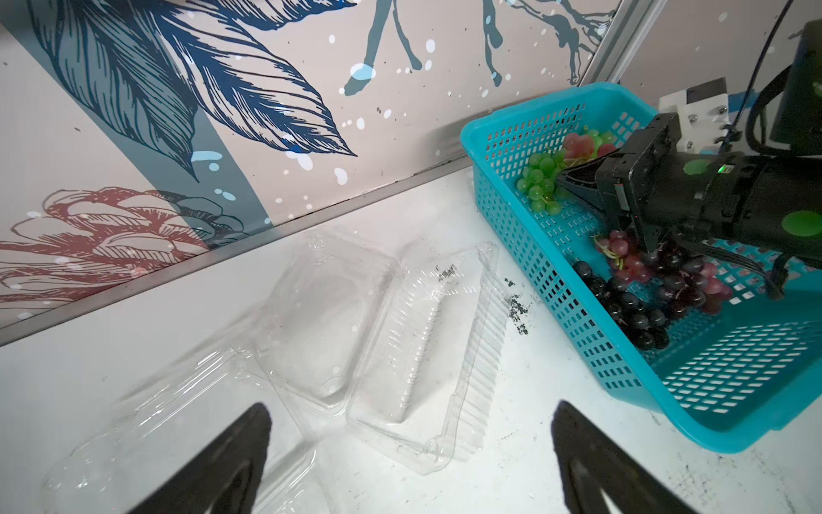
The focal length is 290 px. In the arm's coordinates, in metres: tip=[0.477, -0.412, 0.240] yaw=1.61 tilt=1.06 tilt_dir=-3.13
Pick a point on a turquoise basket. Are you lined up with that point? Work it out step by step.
Turquoise basket: at (734, 379)
Spot straight below the gripper: (397, 442)
Gap right in the image ≈ 0.295 m
Gap up in the image ≈ 0.042 m
Image right, in the arm's axes = (cos(yaw), sin(yaw)) = (cos(1.61), sin(1.61)) = (-0.039, 0.999)
Image up, in the arm's axes = (-sin(yaw), cos(yaw)) = (-0.999, -0.039)
Move = gap right × image right + gap up × image up = 0.295 × (-0.039, 0.999) + 0.042 × (-0.999, -0.039) = (-0.053, 0.293) m
Goal = tip + move = (0.477, -0.412) + (-0.053, 0.293) = (0.424, -0.119) m
Length of the move = √((-0.053)² + 0.293²) = 0.298 m
Lined up (within 0.02 m)? 0.298 ≥ 0.02, so no
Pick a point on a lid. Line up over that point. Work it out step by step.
Lid: at (172, 416)
Spot straight below the gripper: (397, 442)
Gap right in the image ≈ -0.221 m
Gap up in the image ≈ 0.020 m
Image right, in the arm's axes = (cos(yaw), sin(yaw)) = (cos(1.61), sin(1.61)) = (-0.039, 0.999)
Image up, in the arm's axes = (-sin(yaw), cos(yaw)) = (-0.999, -0.039)
Move = gap right × image right + gap up × image up = -0.221 × (-0.039, 0.999) + 0.020 × (-0.999, -0.039) = (-0.011, -0.222) m
Goal = tip + move = (0.477, -0.412) + (-0.011, -0.222) = (0.466, -0.634) m
Length of the move = √((-0.011)² + (-0.222)²) = 0.222 m
Lined up to begin with (within 0.02 m)? 0.222 ≥ 0.02, so no
